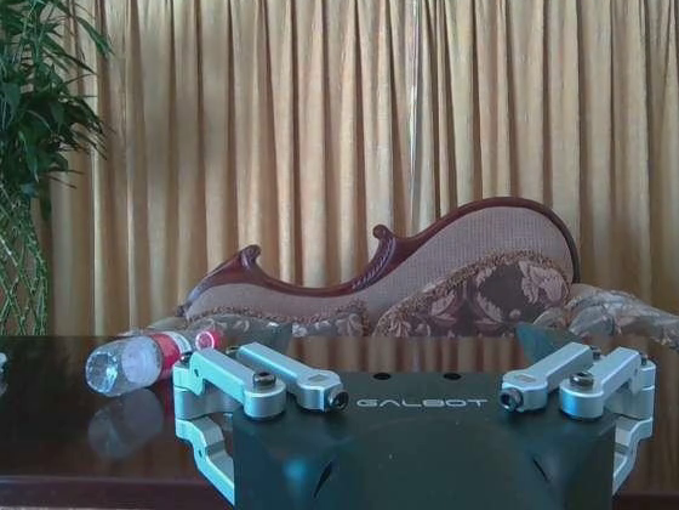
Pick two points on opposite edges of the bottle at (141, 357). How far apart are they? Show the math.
Actual size ~ 6.3 cm
Edge pixels: (134, 336), (150, 385)
Size in pixels = sqrt((150 - 134)**2 + (385 - 336)**2) = 52 px
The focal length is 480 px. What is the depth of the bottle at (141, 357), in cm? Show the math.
Depth = focal length * actual size / size in pixels = 480 * 6.3 / 52 = 58.2 cm
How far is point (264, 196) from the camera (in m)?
2.580
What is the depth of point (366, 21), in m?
2.531
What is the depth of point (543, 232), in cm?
192.2
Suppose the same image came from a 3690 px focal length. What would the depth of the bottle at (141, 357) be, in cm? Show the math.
Depth = focal length * actual size / size in pixels = 3690 * 6.3 / 52 = 447.1 cm
